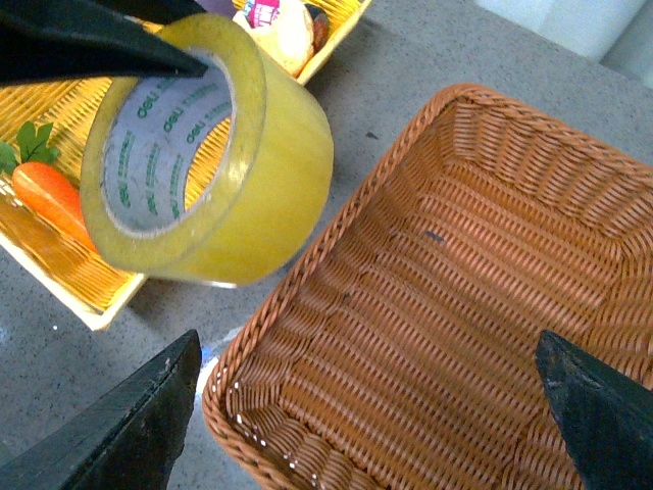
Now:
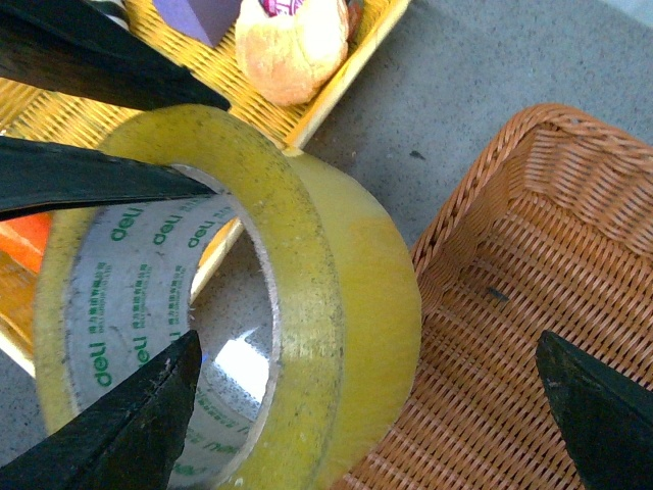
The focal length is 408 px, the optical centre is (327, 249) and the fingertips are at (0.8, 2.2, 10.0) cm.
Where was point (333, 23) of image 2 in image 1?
[300, 30]
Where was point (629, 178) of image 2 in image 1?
[529, 138]
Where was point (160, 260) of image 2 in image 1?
[167, 145]
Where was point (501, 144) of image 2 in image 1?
[427, 113]
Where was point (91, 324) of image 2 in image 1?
[119, 169]
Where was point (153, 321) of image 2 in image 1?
[159, 186]
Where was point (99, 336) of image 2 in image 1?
[124, 179]
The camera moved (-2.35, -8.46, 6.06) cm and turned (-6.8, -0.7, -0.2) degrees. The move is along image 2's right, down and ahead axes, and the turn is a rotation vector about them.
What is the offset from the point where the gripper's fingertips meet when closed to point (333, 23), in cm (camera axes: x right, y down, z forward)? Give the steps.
Match in image 1: (300, 30)
Lens distortion: small
Corrected for the turn = (300, 30) rotated by (6.8, 0.7, 0.2) degrees = (304, -37)
Disparity in y = -37 - 23 = -60 px
Pixels from centre = -37 - 249 = -286 px
Depth = (focal length * move down - pixels from centre * move ahead) / disparity = (408 * (-8.46) - (-286) * 6.06) / (-60) = (-3451.68 - (-1733.16)) / (-60) = -1718.52 / (-60) = 28.6 cm
Right of the camera: about 0.4 cm
Down from the camera: about -16.0 cm
From the fingertips = (right, down, depth) - fingertips = (0.4, -16.0, 28.6) - (0.8, 2.2, 10.0) = (-0.4, -18.2, 18.6) cm
Would closing now pinch that exact spot? no
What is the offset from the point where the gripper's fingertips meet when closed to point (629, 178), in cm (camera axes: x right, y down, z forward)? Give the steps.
Match in image 1: (529, 138)
Lens distortion: small
Corrected for the turn = (529, 138) rotated by (6.8, 0.7, 0.2) degrees = (544, 84)
Disparity in y = 84 - 178 = -94 px
Pixels from centre = 84 - 249 = -165 px
Depth = (focal length * move down - pixels from centre * move ahead) / disparity = (408 * (-8.46) - (-165) * 6.06) / (-94) = (-3451.68 - (-999.9)) / (-94) = -2451.78 / (-94) = 26.1 cm
Right of the camera: about 19.6 cm
Down from the camera: about -4.7 cm
From the fingertips = (right, down, depth) - fingertips = (19.6, -4.7, 26.1) - (0.8, 2.2, 10.0) = (18.8, -6.9, 16.1) cm
Would closing now pinch that exact spot? no
